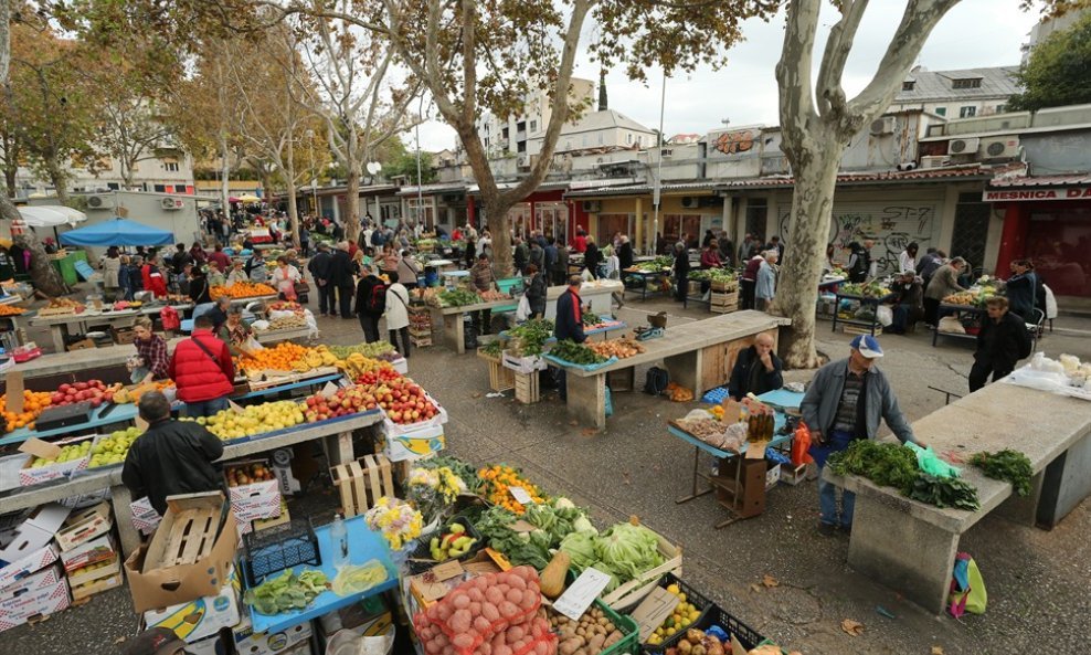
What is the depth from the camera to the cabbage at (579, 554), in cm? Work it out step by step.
Edges: (581, 531), (581, 571)
Actual size across the line of sight ~ 25.8 cm
Size in pixels = 571 - 531 = 40 px
Focal length ~ 550 px
Distance = focal length * actual size / size in pixels = 550 * 25.8 / 40 = 354.8 cm
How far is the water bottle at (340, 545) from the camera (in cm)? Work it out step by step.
Edges: (336, 514), (342, 568)
Actual size across the line of sight ~ 38.6 cm
Size in pixels = sqrt((342 - 336)**2 + (568 - 514)**2) = 54 px
Distance = focal length * actual size / size in pixels = 550 * 38.6 / 54 = 393.1 cm
